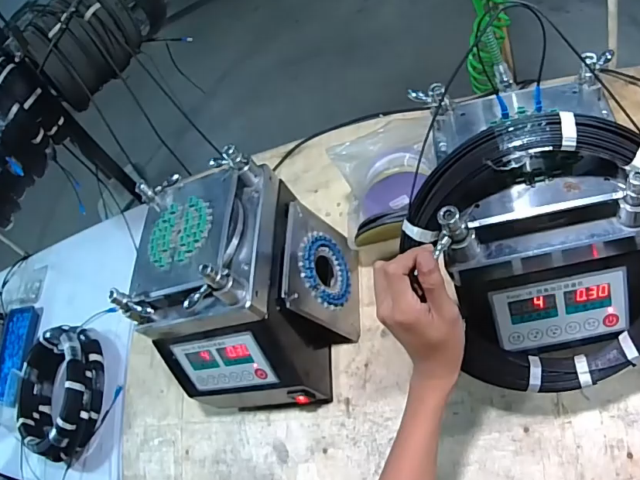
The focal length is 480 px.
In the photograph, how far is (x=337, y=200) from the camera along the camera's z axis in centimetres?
88.7

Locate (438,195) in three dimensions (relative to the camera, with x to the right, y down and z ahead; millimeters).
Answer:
(107, -41, 422)

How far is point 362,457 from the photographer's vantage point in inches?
25.26

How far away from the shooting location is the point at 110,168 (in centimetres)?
117.9

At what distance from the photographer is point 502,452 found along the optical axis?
54.7 centimetres

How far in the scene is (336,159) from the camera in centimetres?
72.9

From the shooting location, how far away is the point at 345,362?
2.358 feet

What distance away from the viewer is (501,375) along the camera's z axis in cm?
48.0

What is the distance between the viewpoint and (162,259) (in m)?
0.612

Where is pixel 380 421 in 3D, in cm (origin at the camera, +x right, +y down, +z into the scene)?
(7.6, 26.1, 65.6)

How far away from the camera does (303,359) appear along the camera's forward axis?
747mm

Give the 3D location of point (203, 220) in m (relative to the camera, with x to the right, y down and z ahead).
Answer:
(-0.154, -0.025, 0.607)
